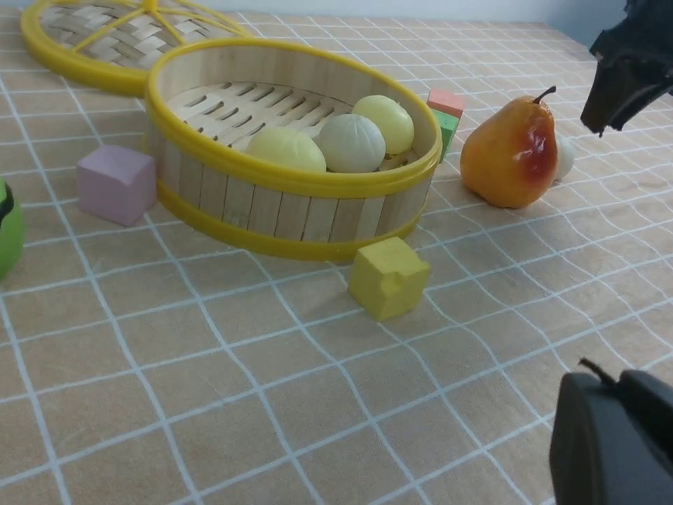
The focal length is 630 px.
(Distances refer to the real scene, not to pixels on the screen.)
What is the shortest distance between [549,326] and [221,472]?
0.25 metres

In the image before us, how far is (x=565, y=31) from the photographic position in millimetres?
1263

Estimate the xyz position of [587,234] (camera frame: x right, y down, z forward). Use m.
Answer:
(0.224, -0.016, 0.558)

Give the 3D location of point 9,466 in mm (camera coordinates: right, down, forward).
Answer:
(-137, 89, 271)

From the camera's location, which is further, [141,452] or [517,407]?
[517,407]

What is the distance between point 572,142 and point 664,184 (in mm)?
111

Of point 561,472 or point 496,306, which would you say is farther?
point 496,306

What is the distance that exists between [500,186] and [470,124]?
0.20 m

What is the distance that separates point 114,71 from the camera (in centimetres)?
55.5

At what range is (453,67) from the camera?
0.86m

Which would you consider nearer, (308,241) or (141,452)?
(141,452)

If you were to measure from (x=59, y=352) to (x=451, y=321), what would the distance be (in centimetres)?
23.2

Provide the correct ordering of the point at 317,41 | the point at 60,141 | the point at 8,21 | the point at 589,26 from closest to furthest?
the point at 60,141 → the point at 8,21 → the point at 317,41 → the point at 589,26

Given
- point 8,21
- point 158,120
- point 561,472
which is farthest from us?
point 8,21

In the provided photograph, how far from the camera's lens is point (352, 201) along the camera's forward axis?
416 millimetres

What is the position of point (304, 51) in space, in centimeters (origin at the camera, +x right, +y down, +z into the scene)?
(-2.8, -18.0, 57.2)

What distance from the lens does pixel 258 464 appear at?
0.972 ft

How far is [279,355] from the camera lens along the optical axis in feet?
1.16

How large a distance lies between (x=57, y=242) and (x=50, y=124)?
0.492 ft

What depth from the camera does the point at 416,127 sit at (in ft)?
1.71

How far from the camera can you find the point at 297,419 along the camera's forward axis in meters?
0.32

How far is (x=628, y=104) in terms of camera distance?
0.49 metres

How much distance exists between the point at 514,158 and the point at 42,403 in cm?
38.2
